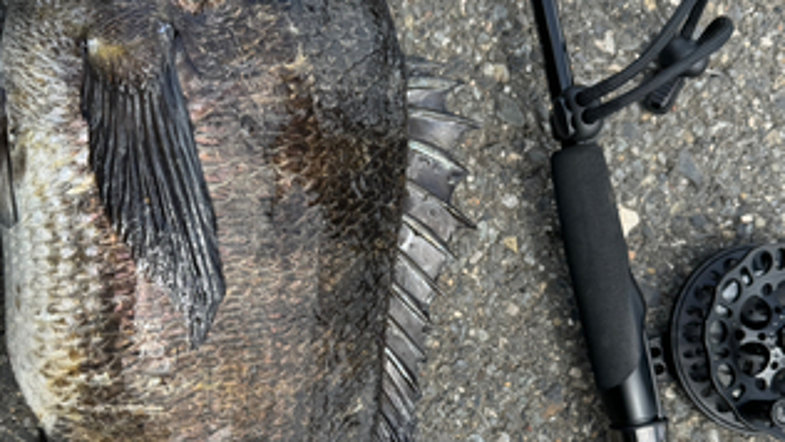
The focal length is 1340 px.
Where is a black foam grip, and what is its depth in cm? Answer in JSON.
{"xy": [599, 264], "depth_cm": 56.8}
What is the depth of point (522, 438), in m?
0.605
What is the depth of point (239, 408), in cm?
46.5
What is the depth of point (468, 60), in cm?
60.1
